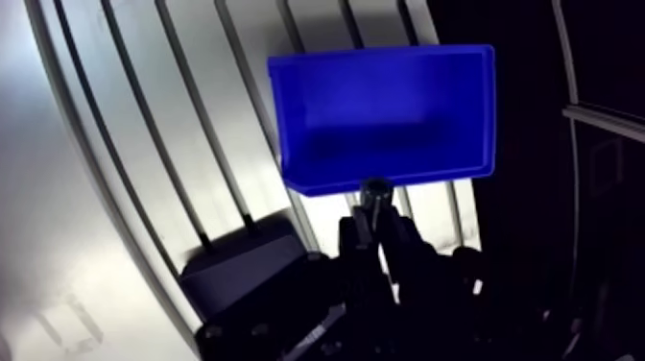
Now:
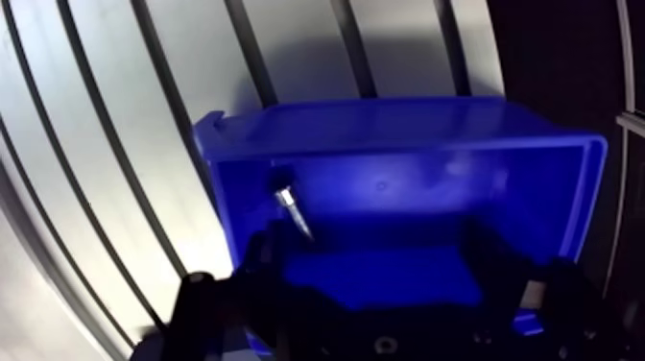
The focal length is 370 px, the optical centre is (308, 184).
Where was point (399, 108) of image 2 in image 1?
[379, 50]
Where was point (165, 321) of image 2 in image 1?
[212, 238]
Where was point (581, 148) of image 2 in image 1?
[481, 53]
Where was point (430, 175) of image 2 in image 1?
[400, 96]
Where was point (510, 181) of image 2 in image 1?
[451, 97]
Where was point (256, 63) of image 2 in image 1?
[292, 32]
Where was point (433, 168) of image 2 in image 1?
[402, 91]
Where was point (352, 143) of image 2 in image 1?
[362, 51]
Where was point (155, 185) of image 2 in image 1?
[220, 114]
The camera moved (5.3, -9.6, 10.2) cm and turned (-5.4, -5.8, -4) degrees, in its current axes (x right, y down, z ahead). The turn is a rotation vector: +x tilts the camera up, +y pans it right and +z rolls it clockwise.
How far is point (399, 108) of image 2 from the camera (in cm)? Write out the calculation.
In image 1: (379, 50)
Lens distortion: too large to triangulate
Depth by eye ~ 16.3 cm
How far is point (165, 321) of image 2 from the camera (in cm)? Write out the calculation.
In image 1: (212, 238)
Lens distortion: too large to triangulate
Depth by eye ~ 26.5 cm
